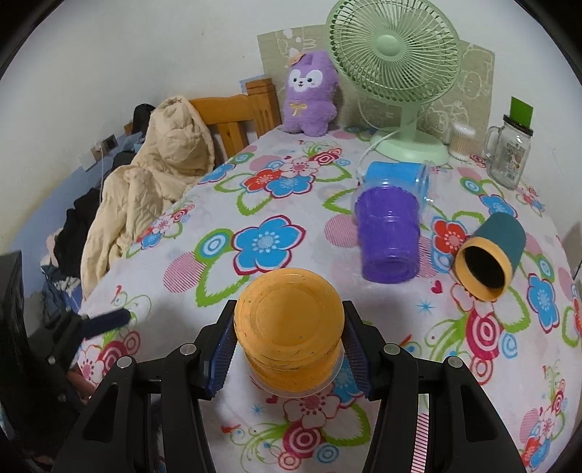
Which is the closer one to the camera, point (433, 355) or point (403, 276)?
point (433, 355)

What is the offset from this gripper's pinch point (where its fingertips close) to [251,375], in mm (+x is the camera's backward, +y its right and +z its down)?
(-33, -32, 67)

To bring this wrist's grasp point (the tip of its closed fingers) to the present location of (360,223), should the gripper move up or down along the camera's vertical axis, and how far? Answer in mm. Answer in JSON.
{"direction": "up", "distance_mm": 60}

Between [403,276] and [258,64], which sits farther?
[258,64]

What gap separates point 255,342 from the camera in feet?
0.308

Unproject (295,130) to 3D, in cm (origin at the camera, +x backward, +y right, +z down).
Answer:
(-49.4, 1.6, -29.0)

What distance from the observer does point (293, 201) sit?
0.309m

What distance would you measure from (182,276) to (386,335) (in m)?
0.227

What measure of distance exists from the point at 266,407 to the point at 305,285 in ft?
0.370

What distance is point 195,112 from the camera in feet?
2.041

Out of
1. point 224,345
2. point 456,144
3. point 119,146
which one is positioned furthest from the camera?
point 119,146

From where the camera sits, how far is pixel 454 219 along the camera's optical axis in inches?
9.53

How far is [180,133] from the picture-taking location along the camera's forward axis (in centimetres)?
57.2

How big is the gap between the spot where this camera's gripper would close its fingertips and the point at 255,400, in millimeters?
89

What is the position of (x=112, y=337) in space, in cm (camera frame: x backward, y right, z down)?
(-19.3, -21.6, 10.8)

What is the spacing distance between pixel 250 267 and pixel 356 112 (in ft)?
1.607

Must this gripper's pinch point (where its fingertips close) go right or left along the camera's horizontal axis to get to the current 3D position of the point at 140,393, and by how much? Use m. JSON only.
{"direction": "left", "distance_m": 0.055}

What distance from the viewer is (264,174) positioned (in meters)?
0.377

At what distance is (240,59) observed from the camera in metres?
0.473

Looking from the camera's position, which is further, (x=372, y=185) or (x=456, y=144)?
(x=456, y=144)

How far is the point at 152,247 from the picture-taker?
0.960 feet

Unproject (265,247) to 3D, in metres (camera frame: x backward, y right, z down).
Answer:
(-0.257, -0.028, -0.001)

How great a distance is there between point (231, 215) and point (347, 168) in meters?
0.206

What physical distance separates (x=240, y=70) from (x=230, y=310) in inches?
27.56

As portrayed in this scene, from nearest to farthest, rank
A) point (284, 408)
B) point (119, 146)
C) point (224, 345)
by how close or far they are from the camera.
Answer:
1. point (224, 345)
2. point (284, 408)
3. point (119, 146)

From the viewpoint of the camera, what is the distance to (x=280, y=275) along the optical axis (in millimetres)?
115

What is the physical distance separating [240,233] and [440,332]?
25.1 centimetres
